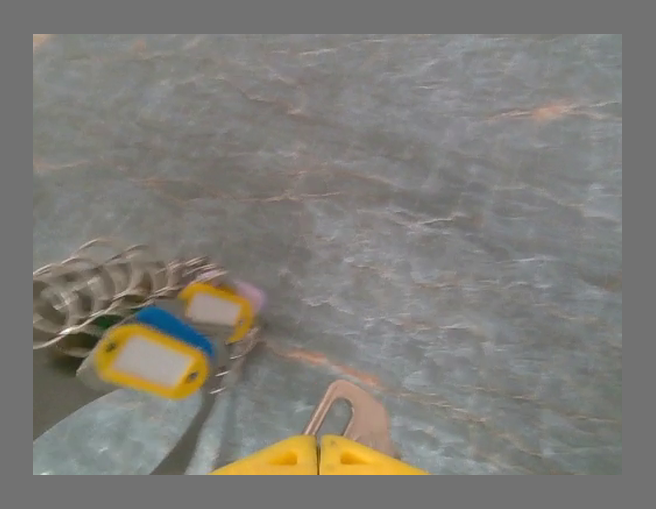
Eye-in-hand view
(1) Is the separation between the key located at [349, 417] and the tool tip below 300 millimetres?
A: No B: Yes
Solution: B: Yes
